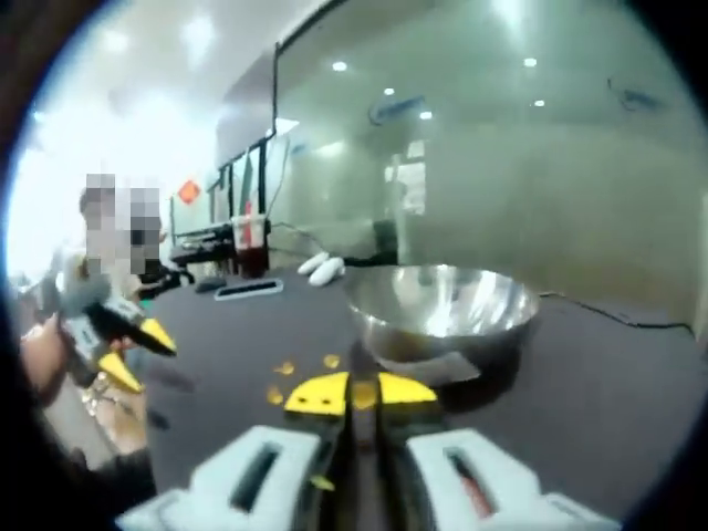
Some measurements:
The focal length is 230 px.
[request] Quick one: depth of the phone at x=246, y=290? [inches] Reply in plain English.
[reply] From the lens, the phone at x=246, y=290 is about 19 in away.
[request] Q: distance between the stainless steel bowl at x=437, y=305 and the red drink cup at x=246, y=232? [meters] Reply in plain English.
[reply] The actual distance between the stainless steel bowl at x=437, y=305 and the red drink cup at x=246, y=232 is close to 0.55 m.
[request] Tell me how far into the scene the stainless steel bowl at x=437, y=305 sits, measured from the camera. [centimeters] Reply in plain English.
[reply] The stainless steel bowl at x=437, y=305 is at a depth of 28 cm.
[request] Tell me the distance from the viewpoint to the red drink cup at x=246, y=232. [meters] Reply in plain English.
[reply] The red drink cup at x=246, y=232 lies at roughly 0.59 m from the camera.
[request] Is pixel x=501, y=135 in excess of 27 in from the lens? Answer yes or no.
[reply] No
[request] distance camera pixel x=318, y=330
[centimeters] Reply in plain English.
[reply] The distance between the lens and pixel x=318, y=330 is 33 cm.
